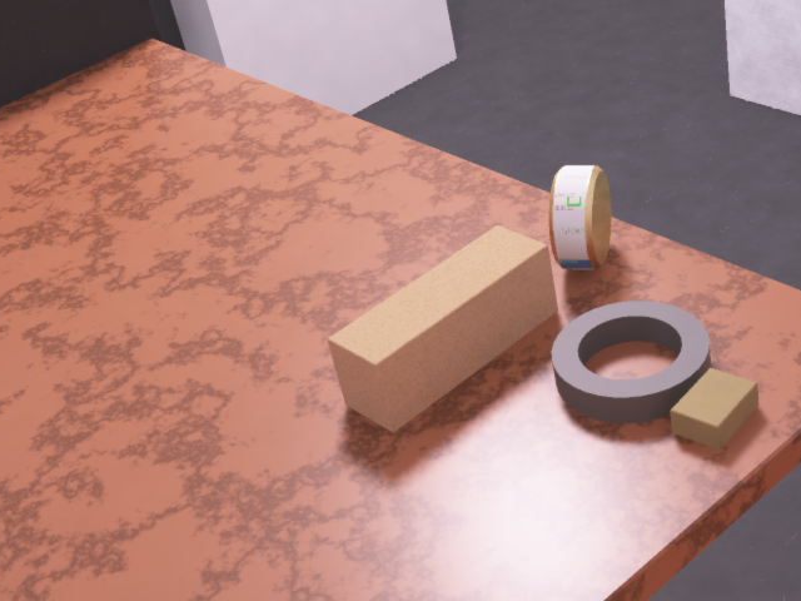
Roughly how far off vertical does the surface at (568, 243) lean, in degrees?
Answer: 3
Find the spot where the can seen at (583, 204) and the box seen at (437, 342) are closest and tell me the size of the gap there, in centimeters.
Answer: 2.4
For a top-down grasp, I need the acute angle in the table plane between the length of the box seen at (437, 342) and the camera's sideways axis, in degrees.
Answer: 42
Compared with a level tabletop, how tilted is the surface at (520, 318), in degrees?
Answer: 90
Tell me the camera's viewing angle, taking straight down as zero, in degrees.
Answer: 56
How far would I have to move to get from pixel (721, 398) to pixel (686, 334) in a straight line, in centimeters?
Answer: 7.5
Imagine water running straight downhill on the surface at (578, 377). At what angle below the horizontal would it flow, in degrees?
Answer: 0
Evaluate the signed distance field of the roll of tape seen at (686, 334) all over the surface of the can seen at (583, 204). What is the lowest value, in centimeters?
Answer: 5.9
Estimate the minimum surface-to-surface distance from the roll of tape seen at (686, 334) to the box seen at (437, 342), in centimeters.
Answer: 4.2
